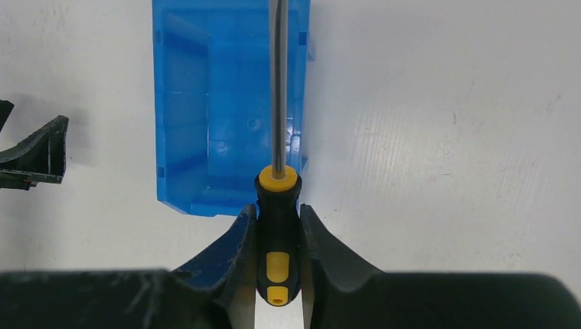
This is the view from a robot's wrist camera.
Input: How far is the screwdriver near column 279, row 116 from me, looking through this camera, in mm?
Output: ~117 millimeters.
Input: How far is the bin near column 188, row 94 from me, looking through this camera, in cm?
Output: ~37.6 centimeters.
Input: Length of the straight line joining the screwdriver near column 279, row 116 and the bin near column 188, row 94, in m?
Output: ~0.291 meters.
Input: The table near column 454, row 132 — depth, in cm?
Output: ~39.9 centimeters.
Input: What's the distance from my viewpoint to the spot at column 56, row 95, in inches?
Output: ~18.3 inches.
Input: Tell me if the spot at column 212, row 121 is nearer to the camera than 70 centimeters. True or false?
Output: True.
